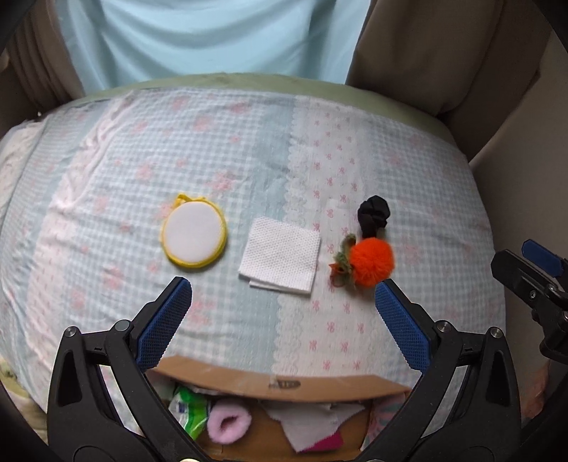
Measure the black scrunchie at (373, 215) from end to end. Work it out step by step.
Real size ≈ 5.6 cm
Edge pixels: (369, 197), (378, 231)
Size in the image = sqrt((378 - 369)^2 + (231 - 197)^2) = 35 px
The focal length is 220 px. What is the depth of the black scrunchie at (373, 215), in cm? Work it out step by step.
Distance from the camera = focal length * real size / size in the image = 220 * 5.6 / 35 = 35.2 cm
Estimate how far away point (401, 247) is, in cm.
34.6
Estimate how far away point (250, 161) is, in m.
0.389
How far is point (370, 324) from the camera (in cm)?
28.8
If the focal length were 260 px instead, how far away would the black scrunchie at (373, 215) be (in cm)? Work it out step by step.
Distance from the camera = focal length * real size / size in the image = 260 * 5.6 / 35 = 41.6 cm
